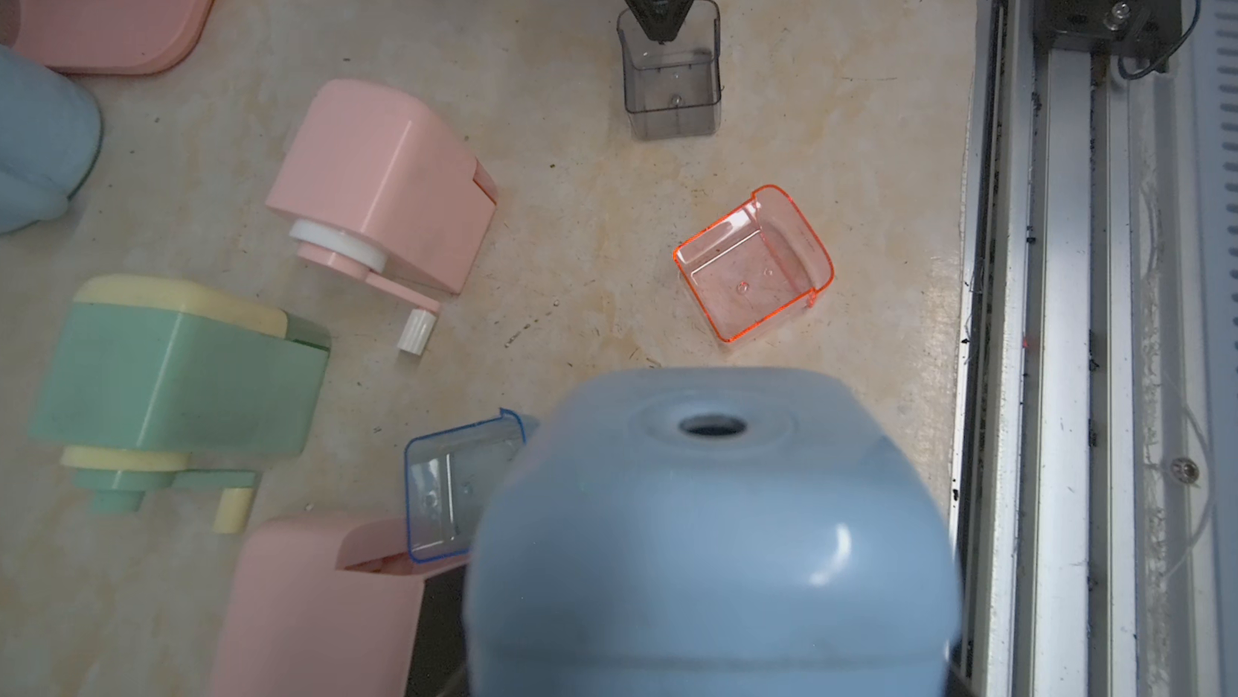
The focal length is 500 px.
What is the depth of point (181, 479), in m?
0.205
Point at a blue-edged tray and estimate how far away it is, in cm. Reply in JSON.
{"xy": [451, 490], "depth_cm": 23.0}
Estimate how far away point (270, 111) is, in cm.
30.0
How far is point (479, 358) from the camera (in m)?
0.250
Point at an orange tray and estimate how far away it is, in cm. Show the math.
Location: (751, 261)
Opposite edges: (700, 306), (812, 228)
Size in the image = sqrt((812 - 700)^2 + (306 - 228)^2) = 136 px
Actual size: about 6.8 cm
Depth = focal length * actual size / size in the image = 500 * 6.8 / 136 = 25.0 cm
